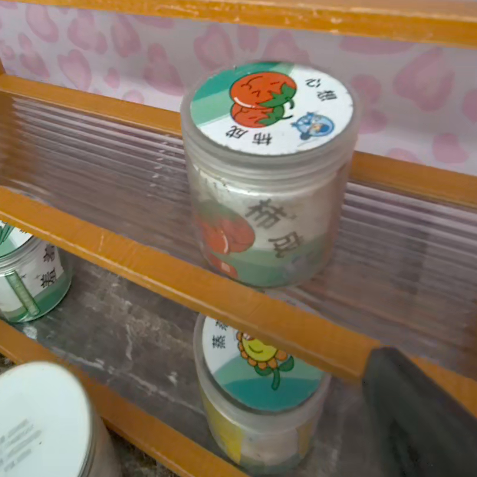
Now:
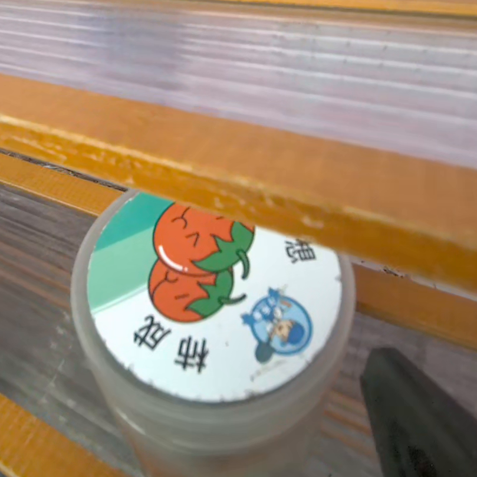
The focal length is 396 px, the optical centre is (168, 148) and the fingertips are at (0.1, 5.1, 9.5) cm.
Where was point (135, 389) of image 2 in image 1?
[229, 153]
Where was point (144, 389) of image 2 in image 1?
[234, 152]
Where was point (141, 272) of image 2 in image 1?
[225, 108]
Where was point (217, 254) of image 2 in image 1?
[273, 99]
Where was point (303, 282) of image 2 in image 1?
[329, 108]
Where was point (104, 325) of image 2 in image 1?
[206, 130]
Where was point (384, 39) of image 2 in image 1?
out of view
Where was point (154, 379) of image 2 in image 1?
[241, 149]
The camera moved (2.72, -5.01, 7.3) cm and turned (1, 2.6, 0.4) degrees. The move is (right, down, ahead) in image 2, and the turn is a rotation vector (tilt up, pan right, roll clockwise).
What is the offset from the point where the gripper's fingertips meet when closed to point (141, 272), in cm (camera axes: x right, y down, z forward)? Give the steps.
Same point in image 1: (225, 108)
Lens distortion: small, but non-square pixels can throw off triangulation
Estimated depth ≈ 12.1 cm
Right of the camera ≈ -0.8 cm
Down from the camera ≈ 3.5 cm
From the fingertips = (right, down, depth) − fingertips = (-0.8, 3.5, 12.1) − (0.1, 5.1, 9.5) = (-0.9, -1.6, 2.6) cm
Between the fingers? no
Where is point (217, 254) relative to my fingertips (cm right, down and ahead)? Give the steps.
Same point in image 1: (273, 99)
Lens distortion: small, but non-square pixels can throw off triangulation
Estimated depth ≈ 12.4 cm
Right of the camera ≈ 1.5 cm
Down from the camera ≈ 3.1 cm
From the fingertips = (right, down, depth) − fingertips = (1.5, 3.1, 12.4) − (0.1, 5.1, 9.5) = (1.4, -2.0, 2.9) cm
Between the fingers? no
